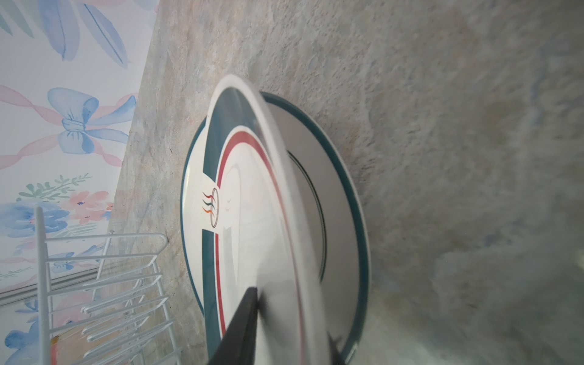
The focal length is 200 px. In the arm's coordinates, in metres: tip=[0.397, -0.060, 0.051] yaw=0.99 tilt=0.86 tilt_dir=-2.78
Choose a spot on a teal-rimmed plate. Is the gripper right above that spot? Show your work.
Teal-rimmed plate: at (227, 189)
Where the gripper would land: (274, 298)
Error right in the picture ≈ -0.048 m
Error up in the picture ≈ 0.046 m
Picture right, in the arm's axes = (cos(yaw), sin(yaw)) = (cos(0.99), sin(0.99)) = (0.549, 0.836)
Picture up, in the arm's axes = (-sin(yaw), cos(yaw)) = (-0.836, 0.549)
Move = error right × picture right + error up × picture up = -0.048 × (0.549, 0.836) + 0.046 × (-0.836, 0.549) = (-0.065, -0.015) m
New position = tip + move = (0.397, -0.060) + (-0.065, -0.015) = (0.332, -0.075) m
Length of the move = √((-0.065)² + (-0.015)²) = 0.067 m
Lined up (within 0.02 m)? 0.067 ≥ 0.02, so no
